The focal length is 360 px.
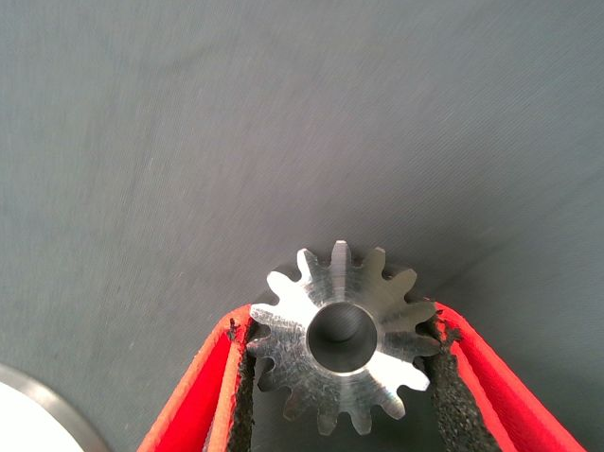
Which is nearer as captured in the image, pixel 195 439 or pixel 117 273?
pixel 195 439

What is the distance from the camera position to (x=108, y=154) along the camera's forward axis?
4.20 inches

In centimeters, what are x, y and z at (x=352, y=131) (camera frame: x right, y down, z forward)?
(1.4, -2.7, 10.2)

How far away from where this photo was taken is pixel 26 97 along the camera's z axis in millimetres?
108

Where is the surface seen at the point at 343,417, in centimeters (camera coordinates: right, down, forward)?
(1.2, 5.3, 10.1)

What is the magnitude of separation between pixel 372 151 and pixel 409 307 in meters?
0.045

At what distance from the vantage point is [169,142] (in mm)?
105

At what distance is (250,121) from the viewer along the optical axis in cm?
10.4

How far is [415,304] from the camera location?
79 mm

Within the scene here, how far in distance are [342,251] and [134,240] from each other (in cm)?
6.3

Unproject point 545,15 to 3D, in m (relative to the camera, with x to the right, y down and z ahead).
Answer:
(0.068, -0.059, 0.098)

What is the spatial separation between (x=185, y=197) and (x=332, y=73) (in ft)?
0.181

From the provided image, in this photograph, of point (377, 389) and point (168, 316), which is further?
point (168, 316)

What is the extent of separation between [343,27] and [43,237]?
10.7 cm

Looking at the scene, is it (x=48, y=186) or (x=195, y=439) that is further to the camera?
(x=48, y=186)

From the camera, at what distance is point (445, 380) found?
7.7 cm

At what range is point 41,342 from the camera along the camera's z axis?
0.354 ft

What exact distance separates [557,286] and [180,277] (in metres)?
0.106

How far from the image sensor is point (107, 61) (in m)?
0.106

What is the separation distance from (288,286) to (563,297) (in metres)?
0.077

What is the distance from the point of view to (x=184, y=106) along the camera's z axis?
0.105 m
